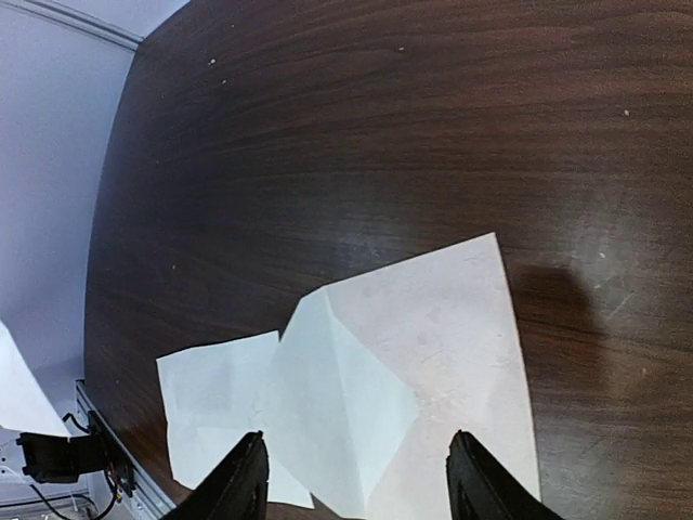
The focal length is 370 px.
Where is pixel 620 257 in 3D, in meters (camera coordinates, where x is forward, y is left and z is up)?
(0.141, -0.126, 0.000)

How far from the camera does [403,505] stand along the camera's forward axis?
0.187 meters

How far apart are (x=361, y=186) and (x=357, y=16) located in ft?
0.474

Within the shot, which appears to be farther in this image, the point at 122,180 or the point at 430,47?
the point at 122,180

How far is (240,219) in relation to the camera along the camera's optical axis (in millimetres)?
292

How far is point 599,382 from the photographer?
5.50 inches

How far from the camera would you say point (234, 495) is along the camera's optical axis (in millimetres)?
65

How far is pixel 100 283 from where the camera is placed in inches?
19.60

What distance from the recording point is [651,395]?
0.405 feet

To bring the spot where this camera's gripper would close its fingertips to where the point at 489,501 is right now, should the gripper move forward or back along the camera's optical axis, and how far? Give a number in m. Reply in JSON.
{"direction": "back", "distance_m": 0.031}

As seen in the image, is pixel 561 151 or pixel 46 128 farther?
pixel 46 128

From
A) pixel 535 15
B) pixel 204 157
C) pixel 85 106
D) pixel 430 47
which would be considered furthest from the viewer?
pixel 85 106

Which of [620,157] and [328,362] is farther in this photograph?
[328,362]

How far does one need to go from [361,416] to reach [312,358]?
0.167 feet

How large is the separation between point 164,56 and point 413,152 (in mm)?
481

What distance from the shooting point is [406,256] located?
206 millimetres

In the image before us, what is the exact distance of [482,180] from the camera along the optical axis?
18.4cm

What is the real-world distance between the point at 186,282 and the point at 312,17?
0.272 metres

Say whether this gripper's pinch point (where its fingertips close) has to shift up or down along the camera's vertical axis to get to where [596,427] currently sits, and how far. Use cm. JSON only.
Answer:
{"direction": "down", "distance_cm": 2.7}

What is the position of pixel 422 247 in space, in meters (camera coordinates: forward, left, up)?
(0.201, -0.039, 0.006)

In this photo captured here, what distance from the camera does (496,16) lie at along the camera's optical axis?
0.182 m

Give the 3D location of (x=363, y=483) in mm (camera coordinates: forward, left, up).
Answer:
(204, -7, -144)

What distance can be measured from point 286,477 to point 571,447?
0.648 ft

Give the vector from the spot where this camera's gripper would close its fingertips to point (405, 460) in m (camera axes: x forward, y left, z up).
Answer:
(0.099, -0.030, -0.064)

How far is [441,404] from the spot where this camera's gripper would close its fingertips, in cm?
10.6

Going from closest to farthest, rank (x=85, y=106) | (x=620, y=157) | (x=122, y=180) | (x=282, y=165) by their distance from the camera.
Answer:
1. (x=620, y=157)
2. (x=282, y=165)
3. (x=122, y=180)
4. (x=85, y=106)

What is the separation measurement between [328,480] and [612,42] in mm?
323
